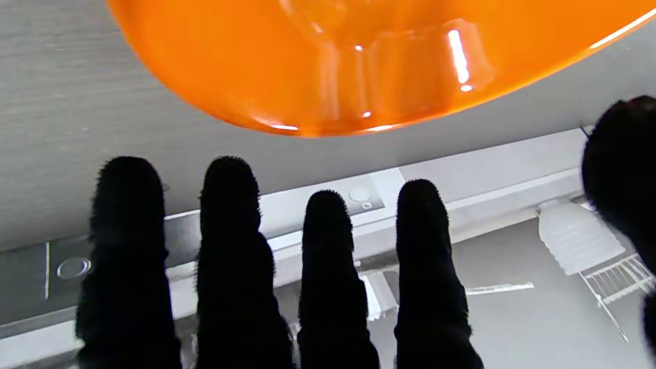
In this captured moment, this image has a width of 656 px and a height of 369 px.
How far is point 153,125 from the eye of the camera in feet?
0.684

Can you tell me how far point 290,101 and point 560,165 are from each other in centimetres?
52.4

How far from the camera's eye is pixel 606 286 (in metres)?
0.462

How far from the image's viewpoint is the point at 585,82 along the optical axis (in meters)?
0.371

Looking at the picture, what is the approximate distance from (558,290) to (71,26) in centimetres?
49.6

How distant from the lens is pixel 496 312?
0.416 meters

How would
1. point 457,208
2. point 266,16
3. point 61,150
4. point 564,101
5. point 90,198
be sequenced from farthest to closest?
point 457,208, point 564,101, point 90,198, point 61,150, point 266,16

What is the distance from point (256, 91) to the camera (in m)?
0.122

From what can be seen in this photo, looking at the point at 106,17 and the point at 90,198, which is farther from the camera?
the point at 90,198

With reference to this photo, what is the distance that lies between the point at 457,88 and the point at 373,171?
0.944 ft

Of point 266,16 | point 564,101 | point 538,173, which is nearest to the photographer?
point 266,16

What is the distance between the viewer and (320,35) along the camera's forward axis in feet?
0.465

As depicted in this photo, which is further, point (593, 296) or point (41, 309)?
point (593, 296)

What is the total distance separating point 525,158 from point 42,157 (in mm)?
533

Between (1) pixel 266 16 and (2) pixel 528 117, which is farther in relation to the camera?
(2) pixel 528 117

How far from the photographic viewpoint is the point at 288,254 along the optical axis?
394 mm

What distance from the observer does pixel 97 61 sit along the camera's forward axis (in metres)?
0.150

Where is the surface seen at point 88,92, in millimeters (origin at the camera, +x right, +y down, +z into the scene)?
(-106, -41, 165)

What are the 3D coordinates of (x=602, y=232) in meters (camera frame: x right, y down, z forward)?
(0.337, 0.058, 0.499)

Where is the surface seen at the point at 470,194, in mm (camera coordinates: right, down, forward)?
(173, 11, 486)

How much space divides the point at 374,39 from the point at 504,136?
15.29 inches

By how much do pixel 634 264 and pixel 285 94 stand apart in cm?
53.5

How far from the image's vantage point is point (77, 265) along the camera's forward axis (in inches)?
13.56
